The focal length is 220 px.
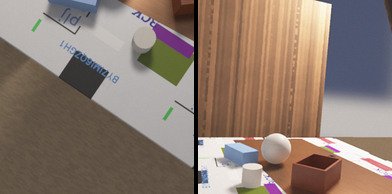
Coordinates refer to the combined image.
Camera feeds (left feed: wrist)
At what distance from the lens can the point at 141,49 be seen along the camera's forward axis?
33.8 centimetres

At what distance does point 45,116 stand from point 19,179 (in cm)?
38.7

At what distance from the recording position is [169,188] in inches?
47.47

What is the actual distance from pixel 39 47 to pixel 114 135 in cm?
92.9

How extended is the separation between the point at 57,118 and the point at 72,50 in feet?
3.027

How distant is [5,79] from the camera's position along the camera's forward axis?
4.173 feet

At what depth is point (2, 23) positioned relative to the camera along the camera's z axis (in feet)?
1.233

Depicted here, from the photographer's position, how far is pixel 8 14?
0.376 m

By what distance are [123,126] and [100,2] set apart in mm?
931

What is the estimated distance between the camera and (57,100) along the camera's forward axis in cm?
125.3

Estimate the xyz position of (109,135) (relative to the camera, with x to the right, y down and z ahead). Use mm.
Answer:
(71, 216, 1231)

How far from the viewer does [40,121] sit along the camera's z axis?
1.254 m

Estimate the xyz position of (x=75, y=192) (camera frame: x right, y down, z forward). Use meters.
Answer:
(-0.118, 0.533, 1.232)

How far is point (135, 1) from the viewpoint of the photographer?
36.4 centimetres

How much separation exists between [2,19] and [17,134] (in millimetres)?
992

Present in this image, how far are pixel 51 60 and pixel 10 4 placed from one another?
0.386 feet

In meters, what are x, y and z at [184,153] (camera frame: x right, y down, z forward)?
(0.141, 0.091, 0.354)

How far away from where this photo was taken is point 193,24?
0.358 meters
